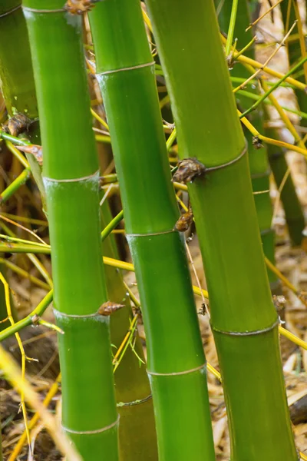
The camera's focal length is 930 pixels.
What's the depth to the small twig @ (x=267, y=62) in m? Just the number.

1.34

